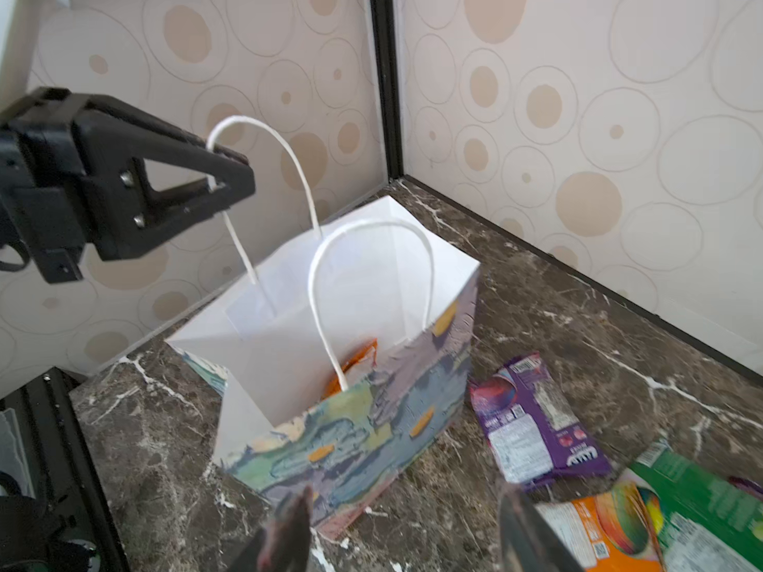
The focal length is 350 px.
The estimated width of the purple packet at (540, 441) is 10.9 cm.
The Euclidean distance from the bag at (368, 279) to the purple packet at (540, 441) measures 26.9 cm.
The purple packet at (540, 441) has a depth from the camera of 41.0 cm.
